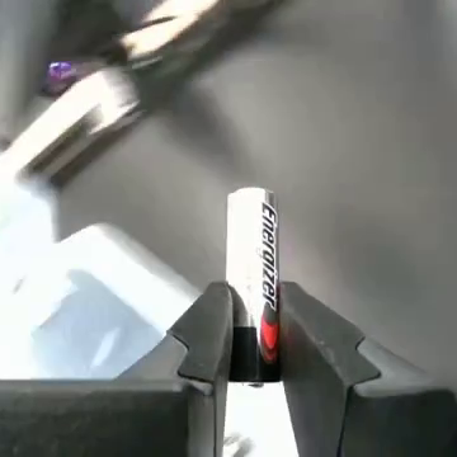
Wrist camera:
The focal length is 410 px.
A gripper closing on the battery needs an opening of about 1.2 cm.
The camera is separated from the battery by 10.0 cm.
